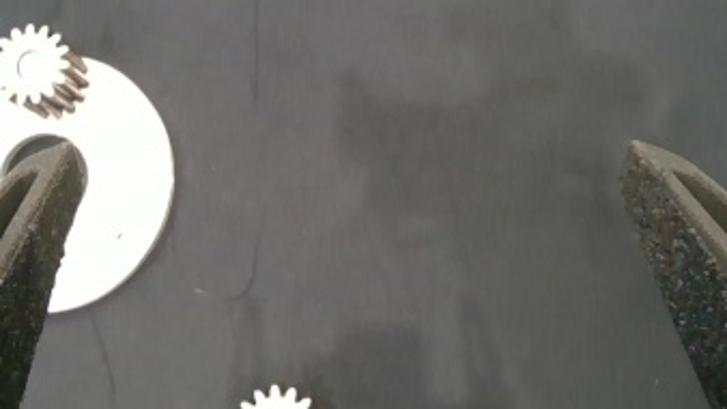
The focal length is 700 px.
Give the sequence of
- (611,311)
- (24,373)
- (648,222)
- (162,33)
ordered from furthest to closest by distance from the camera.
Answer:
(162,33) > (611,311) > (648,222) > (24,373)

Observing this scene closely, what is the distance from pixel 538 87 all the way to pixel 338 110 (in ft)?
0.333

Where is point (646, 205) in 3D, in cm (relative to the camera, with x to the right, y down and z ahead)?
(4.7, 0.0, 12.3)

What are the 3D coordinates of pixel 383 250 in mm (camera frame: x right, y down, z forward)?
(9, 23, 352)

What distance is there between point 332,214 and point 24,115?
0.173 metres

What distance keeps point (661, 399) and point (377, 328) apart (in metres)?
0.134

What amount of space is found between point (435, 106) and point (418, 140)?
2.0 centimetres

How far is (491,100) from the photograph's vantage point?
0.364m

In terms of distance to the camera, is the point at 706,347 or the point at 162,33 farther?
the point at 162,33

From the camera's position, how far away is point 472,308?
0.348m

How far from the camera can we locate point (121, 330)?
1.134ft

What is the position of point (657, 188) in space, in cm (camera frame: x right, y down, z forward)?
(4.7, -0.3, 11.9)

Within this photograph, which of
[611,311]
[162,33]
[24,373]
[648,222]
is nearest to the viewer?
[24,373]

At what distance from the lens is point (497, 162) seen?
1.177 ft

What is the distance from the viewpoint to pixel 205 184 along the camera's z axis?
35.8cm

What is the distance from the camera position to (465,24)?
0.370m

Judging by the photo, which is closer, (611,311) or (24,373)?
(24,373)

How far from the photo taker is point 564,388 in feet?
1.122

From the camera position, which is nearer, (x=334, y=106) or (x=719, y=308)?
(x=719, y=308)

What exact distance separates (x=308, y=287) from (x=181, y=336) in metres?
0.069

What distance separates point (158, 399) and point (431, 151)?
18.5 centimetres

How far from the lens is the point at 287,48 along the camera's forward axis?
36.9cm

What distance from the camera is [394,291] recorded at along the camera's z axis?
34.9 centimetres
